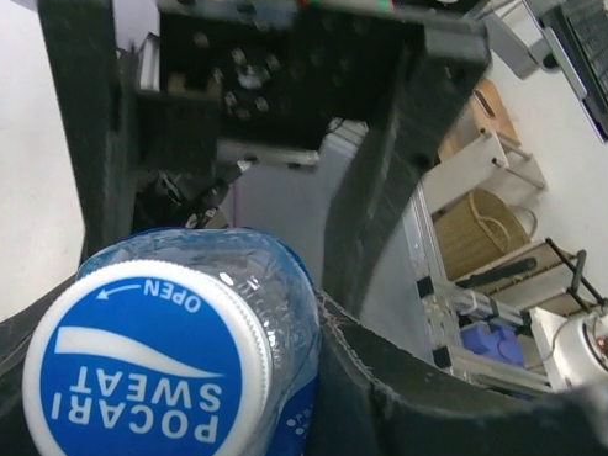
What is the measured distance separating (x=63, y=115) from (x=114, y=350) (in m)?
0.13

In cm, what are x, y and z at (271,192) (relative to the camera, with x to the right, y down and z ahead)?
(-4.9, -5.1, 77.9)

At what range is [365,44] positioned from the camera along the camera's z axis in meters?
0.18

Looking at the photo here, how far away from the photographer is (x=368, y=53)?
183 millimetres

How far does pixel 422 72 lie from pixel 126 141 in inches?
3.95

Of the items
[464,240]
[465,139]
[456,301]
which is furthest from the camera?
[465,139]

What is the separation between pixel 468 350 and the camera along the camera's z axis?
0.88 metres

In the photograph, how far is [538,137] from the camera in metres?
2.51

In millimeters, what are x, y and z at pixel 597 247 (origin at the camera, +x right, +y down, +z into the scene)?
(1058, 69, 2149)

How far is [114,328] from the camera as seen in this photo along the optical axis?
0.07m

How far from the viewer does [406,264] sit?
2.995 ft

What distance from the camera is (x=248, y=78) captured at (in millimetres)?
196

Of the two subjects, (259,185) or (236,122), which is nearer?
(236,122)

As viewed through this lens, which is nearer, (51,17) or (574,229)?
(51,17)

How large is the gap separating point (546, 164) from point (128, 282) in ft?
8.51

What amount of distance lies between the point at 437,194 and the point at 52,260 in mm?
2144

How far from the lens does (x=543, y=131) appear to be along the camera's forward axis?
8.202ft

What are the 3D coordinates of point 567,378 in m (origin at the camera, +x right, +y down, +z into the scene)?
(0.443, 0.258, 0.995)

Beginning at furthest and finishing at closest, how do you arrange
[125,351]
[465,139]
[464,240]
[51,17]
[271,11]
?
[465,139]
[464,240]
[271,11]
[51,17]
[125,351]

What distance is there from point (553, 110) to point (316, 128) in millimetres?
2562

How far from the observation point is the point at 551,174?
239.8 centimetres

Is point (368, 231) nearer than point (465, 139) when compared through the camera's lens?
Yes

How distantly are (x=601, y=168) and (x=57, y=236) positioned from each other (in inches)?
87.08
